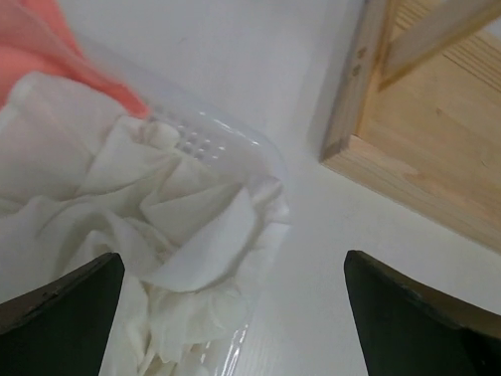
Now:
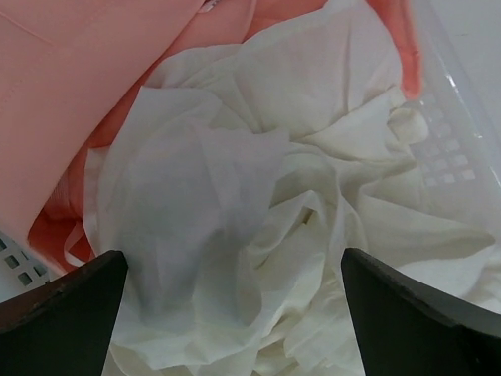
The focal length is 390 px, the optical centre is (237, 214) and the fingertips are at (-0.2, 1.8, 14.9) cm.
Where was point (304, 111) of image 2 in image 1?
[58, 175]
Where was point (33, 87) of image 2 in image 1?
out of view
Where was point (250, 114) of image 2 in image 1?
[9, 203]
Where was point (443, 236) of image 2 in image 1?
[215, 201]
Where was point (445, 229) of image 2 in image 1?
[212, 196]
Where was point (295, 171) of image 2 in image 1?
[74, 223]
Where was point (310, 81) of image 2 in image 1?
[45, 152]
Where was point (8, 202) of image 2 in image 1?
out of view
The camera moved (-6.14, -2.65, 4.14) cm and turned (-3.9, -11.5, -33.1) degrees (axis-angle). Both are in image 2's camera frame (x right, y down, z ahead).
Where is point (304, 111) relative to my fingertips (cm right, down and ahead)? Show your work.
In image 1: (58, 175)
Lens distortion: small
Without the rotation = (58, 175) rotated by (3.9, 11.5, 33.1) degrees = (194, 86)
Disparity in x = 194 - 304 = -110 px
Pixels from centre = 194 - 237 = -43 px
Depth = (focal length * move right - pixels from centre * move ahead) / disparity = (390 * (-6.14) - (-43) * 4.14) / (-110) = (-2394.6 - (-178.02)) / (-110) = -2216.58 / (-110) = 20.2 cm
Right of the camera = (x - centre x) * depth / focal length = (304 - 237) * 20.2 / 390 = 3.5 cm
Down from the camera = (y - centre y) * depth / focal length = (111 - 214) * 20.2 / 390 = -5.3 cm
From the fingertips = (right, down, depth) - fingertips = (3.5, -5.3, 20.2) - (-0.2, 1.8, 14.9) = (3.7, -7.1, 5.3) cm
Would closing now pinch that exact spot? no
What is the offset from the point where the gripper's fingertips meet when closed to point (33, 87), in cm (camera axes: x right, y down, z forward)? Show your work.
In image 1: out of view, so can't triangulate
Depth by eye: about 17.9 cm
Right of the camera: about -9.5 cm
Down from the camera: about -5.9 cm
From the fingertips = (right, down, depth) - fingertips = (-9.5, -5.9, 17.9) - (-0.2, 1.8, 14.9) = (-9.3, -7.7, 3.0) cm
Would closing now pinch that exact spot? no
